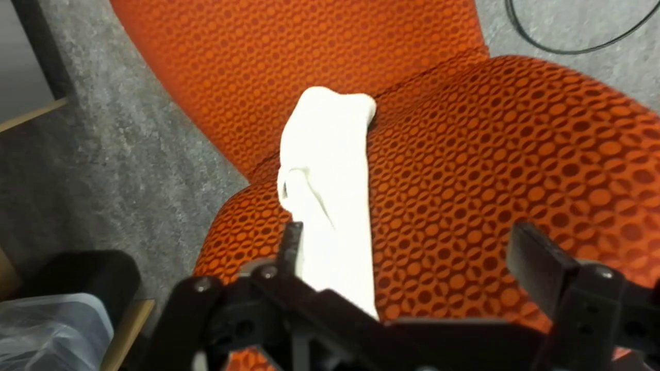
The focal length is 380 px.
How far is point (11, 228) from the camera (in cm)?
142.8
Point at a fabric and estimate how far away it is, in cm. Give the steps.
Position in the image: (330, 150)
Opposite edges: (280, 204), (368, 203)
Size in pixels = sqrt((368 - 280)**2 + (204 - 203)**2) = 88 px
Actual size ~ 10.3 cm
Distance = focal length * actual size / size in pixels = 380 * 10.3 / 88 = 44.5 cm
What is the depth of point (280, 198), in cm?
46.1
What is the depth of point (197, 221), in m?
1.411
